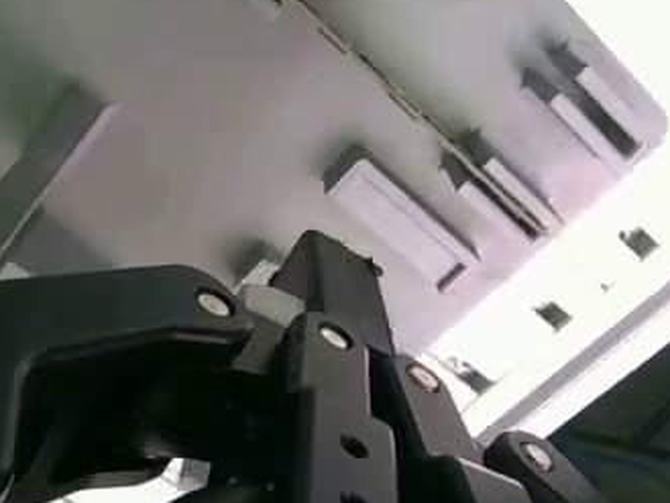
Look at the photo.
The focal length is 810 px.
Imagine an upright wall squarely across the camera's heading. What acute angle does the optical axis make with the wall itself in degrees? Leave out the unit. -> 25
